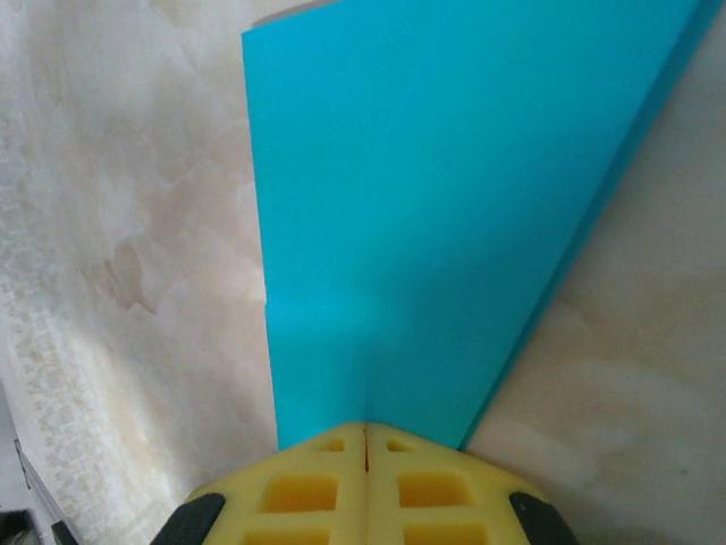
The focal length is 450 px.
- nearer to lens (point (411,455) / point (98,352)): point (411,455)
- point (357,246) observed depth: 8.3 centimetres
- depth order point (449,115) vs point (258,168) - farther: point (258,168)
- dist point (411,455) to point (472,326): 2.5 centimetres
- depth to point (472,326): 7.0 centimetres
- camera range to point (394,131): 7.1 centimetres
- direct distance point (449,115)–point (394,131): 1.0 centimetres
